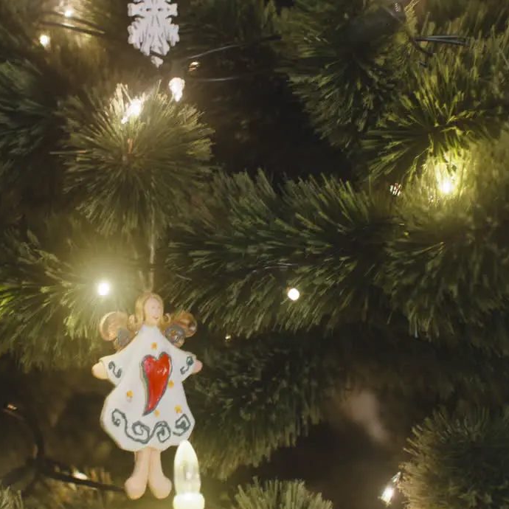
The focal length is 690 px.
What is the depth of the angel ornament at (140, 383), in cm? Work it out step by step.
Endpoints: (138, 299), (169, 494)
Physical span ≈ 13.5 cm
Span in pixels = √((169 − 138)² + (494 − 299)²) = 197 px
Depth = focal length × physical span ÷ span in pixels = 690 × 13.5 ÷ 197 = 47.3 cm
